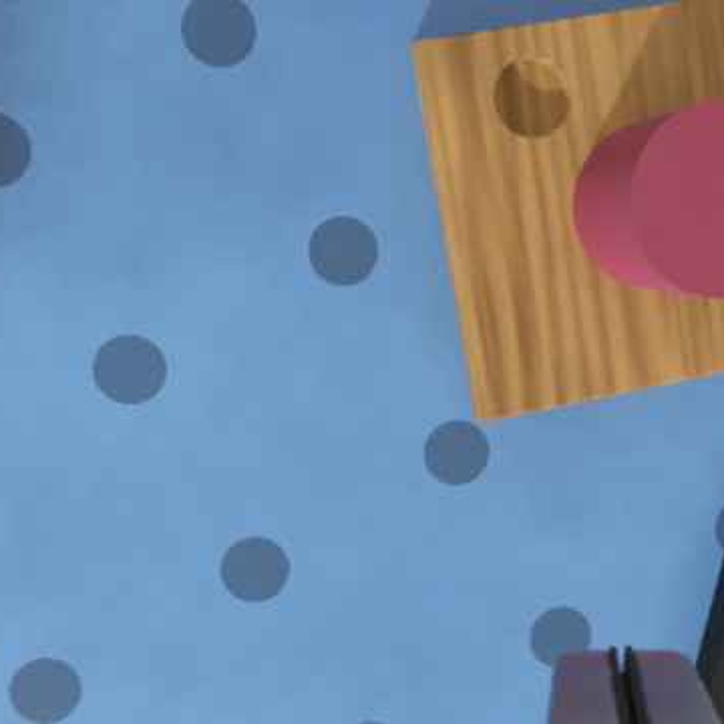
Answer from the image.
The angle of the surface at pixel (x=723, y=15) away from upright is 90°.
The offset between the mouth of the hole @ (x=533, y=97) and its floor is 0.006 meters.
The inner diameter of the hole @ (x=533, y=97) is 0.019 meters.
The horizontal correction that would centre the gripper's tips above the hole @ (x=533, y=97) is 0.090 meters.
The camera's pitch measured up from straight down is 8°.
